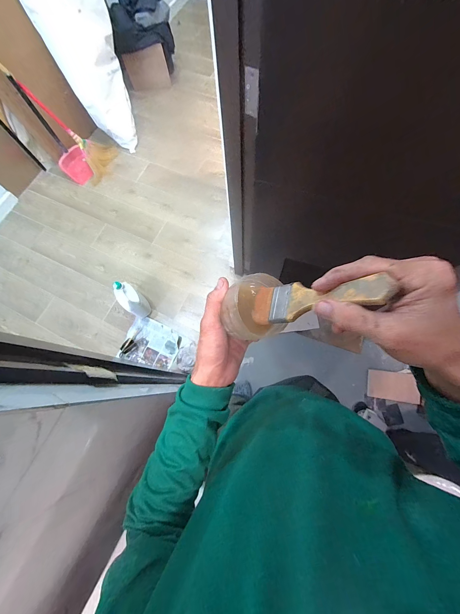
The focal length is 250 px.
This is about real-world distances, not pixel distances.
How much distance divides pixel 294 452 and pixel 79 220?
7.341 ft

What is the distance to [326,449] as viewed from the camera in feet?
1.024

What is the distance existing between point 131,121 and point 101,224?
94.6 cm

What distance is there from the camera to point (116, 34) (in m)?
1.915

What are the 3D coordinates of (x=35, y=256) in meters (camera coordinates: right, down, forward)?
(-1.560, -0.408, 1.980)

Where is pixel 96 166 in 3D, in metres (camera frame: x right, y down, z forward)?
(-1.132, -1.187, 2.088)

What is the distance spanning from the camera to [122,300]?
57.25 inches

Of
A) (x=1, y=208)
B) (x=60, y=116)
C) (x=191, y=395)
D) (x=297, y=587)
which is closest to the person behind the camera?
(x=297, y=587)

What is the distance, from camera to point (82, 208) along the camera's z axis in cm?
197.1

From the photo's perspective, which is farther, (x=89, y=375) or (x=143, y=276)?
(x=143, y=276)

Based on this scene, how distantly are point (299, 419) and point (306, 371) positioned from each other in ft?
4.016

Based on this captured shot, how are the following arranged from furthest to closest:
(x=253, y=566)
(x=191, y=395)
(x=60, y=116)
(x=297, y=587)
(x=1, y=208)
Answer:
(x=1, y=208) → (x=60, y=116) → (x=191, y=395) → (x=253, y=566) → (x=297, y=587)

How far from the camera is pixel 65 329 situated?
1656 millimetres

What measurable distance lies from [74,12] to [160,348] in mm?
2175

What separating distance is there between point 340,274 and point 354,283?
0.013m

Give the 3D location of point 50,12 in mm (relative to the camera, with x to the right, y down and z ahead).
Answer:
(-1101, -1803, 1512)

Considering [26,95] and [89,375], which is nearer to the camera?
[89,375]

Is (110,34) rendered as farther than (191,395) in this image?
Yes

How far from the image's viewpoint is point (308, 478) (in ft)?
0.895

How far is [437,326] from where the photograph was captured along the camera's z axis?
18.2 cm

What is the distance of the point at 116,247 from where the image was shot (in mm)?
1846

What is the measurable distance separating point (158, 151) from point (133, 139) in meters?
0.230

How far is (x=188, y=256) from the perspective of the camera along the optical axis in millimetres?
1811
